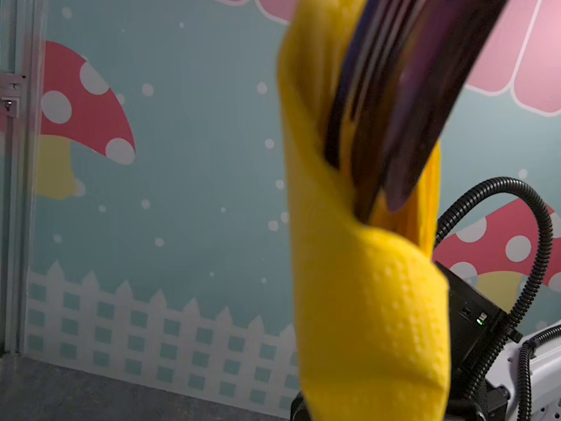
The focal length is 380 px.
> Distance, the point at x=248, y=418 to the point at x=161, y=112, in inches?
About 20.1 inches.
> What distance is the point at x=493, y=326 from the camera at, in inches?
8.6 inches or so.
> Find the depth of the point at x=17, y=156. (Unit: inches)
Depth: 28.9 inches.
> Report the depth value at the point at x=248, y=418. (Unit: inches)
Maybe 27.6 inches.
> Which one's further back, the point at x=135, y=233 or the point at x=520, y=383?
The point at x=135, y=233 is further away.
